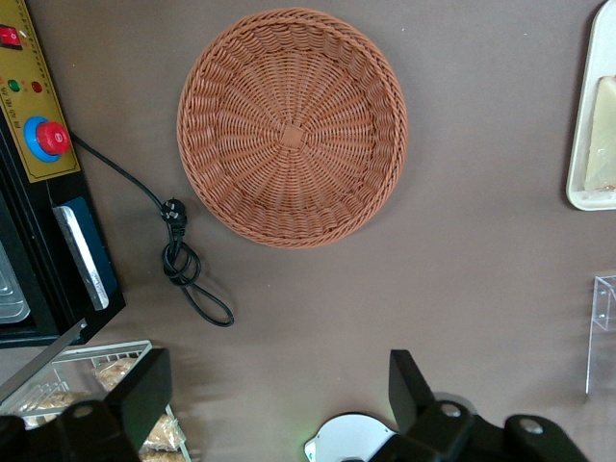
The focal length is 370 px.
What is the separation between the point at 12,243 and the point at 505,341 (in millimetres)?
722

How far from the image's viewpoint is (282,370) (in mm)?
659

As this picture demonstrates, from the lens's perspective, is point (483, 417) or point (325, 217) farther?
point (483, 417)

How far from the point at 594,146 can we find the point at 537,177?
75 mm

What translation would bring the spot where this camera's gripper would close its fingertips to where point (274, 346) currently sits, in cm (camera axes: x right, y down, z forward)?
(-5.0, 13.9, 48.0)

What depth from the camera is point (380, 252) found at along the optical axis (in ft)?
1.88

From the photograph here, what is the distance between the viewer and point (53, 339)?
19.79 inches

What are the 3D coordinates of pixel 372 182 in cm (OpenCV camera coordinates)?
(8.2, -7.2, 50.1)

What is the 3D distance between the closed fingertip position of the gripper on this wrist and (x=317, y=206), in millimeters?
387

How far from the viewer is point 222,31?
48.3 centimetres

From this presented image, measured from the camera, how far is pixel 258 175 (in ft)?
1.74

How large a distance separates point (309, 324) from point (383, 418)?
236mm

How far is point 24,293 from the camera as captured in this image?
0.48 m

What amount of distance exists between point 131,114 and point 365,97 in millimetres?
328

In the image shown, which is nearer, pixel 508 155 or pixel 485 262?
pixel 508 155

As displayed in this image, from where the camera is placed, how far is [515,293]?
1.898 feet

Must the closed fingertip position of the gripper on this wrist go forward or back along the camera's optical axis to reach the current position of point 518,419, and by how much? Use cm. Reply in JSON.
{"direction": "back", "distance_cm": 6.3}

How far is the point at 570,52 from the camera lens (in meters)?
0.46

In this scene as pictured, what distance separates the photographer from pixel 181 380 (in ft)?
2.24

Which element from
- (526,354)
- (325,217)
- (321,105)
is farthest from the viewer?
(526,354)

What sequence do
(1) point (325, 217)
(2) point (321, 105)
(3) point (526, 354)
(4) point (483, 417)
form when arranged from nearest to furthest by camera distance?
1. (2) point (321, 105)
2. (1) point (325, 217)
3. (3) point (526, 354)
4. (4) point (483, 417)

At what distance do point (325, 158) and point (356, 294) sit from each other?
0.731 feet

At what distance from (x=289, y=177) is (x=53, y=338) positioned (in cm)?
38.8

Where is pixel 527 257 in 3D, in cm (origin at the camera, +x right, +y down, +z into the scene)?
(32.6, 3.2, 55.8)

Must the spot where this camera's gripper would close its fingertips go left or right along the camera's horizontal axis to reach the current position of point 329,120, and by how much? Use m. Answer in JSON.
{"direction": "right", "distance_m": 0.037}

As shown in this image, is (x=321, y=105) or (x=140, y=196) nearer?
(x=321, y=105)

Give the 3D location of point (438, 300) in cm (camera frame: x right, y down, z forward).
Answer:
(20.3, 10.3, 59.3)
